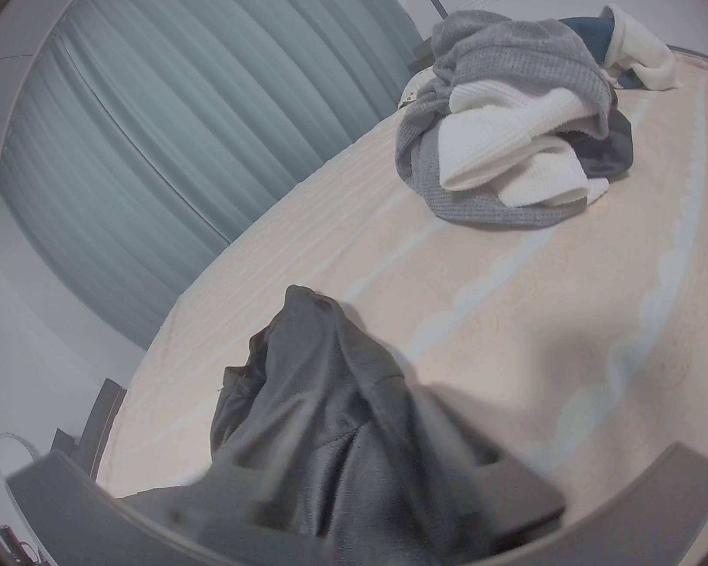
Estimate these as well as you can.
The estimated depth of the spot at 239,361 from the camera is 214 millimetres.
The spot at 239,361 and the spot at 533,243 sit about 268 millimetres from each other.
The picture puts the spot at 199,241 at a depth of 1299 millimetres.
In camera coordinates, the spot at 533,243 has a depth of 105 millimetres.
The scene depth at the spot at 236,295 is 373 millimetres.
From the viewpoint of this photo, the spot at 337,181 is 479 millimetres away.
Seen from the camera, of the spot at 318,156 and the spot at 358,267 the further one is the spot at 318,156.
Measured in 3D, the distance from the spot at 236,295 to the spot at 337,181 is 322 millimetres.
